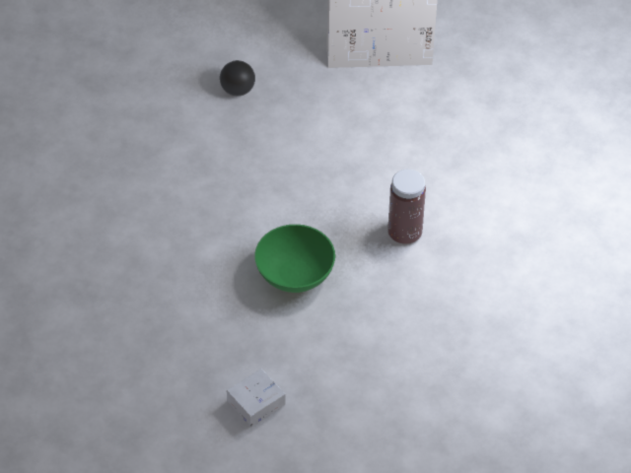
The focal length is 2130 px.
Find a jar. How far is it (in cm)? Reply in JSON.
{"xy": [406, 206], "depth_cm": 365.5}
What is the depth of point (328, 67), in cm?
400.4
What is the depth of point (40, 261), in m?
3.710
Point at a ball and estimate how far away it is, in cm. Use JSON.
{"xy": [237, 78], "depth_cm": 390.8}
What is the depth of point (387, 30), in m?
3.934
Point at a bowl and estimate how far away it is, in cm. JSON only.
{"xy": [295, 257], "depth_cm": 371.5}
